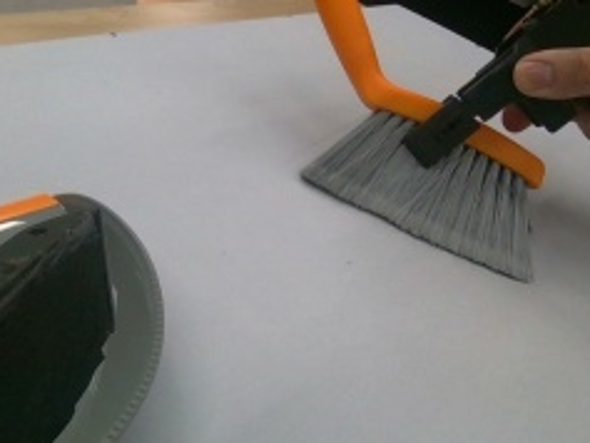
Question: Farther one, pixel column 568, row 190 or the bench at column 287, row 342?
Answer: Pixel column 568, row 190.

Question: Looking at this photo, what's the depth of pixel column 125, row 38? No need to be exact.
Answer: 43 cm.

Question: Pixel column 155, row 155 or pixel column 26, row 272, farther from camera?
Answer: Pixel column 155, row 155.

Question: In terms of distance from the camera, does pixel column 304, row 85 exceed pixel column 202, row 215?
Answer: Yes.

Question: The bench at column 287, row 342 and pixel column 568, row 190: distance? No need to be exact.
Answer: 27 cm.

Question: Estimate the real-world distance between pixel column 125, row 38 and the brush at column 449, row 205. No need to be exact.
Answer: 29 cm.

